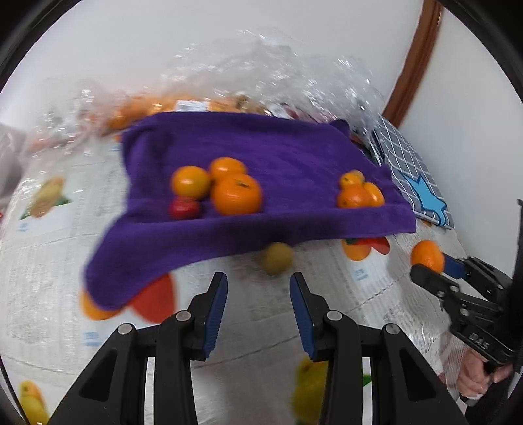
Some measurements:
Compute the depth of the small green fruit in camera coordinates. (Unit: centimetres) A rough figure will do.
Approximately 15 centimeters.

Hey, how wide's the small green fruit (centimetres)? A rough figure will do.
Approximately 2 centimeters.

